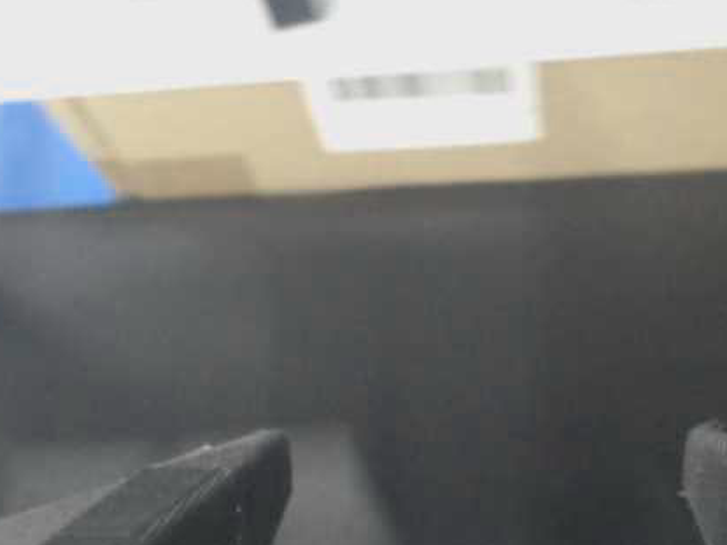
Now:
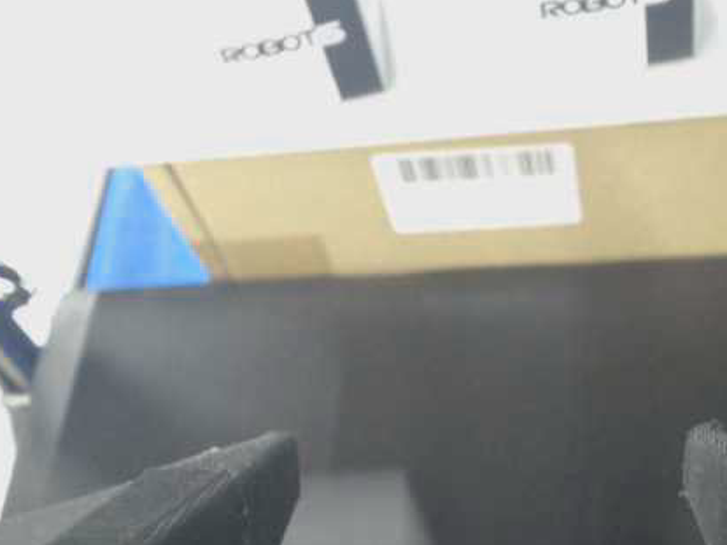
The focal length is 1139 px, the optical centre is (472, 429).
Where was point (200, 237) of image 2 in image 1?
[102, 154]
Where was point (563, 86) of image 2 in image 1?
[531, 17]
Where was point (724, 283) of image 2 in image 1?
[690, 204]
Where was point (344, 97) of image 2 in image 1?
[275, 27]
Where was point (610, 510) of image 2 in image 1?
[575, 467]
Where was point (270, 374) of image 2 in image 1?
[195, 311]
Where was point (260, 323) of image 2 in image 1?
[179, 250]
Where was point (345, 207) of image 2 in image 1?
[272, 126]
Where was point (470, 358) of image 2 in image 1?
[417, 292]
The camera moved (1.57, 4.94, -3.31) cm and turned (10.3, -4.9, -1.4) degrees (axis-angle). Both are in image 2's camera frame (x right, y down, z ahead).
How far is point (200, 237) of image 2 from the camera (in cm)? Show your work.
In image 1: (102, 154)
Lens distortion: small
Corrected for the turn = (102, 154) rotated by (-10.3, 4.9, 1.4) degrees = (219, 360)
Disparity in y = 360 - 237 = 123 px
Pixels from centre = 360 - 429 = -69 px
Depth = (focal length * move down - pixels from centre * move ahead) / disparity = (1139 * 4.94 - (-69) * (-3.31)) / 123 = (5626.66 - 228.39) / 123 = 5398.27 / 123 = 43.9 cm
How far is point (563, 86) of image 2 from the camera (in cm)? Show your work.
In image 1: (531, 17)
Lens distortion: small
Corrected for the turn = (531, 17) rotated by (-10.3, 4.9, 1.4) degrees = (632, 237)
Disparity in y = 237 - 86 = 151 px
Pixels from centre = 237 - 429 = -192 px
Depth = (focal length * move down - pixels from centre * move ahead) / disparity = (1139 * 4.94 - (-192) * (-3.31)) / 151 = (5626.66 - 635.52) / 151 = 4991.14 / 151 = 33.1 cm
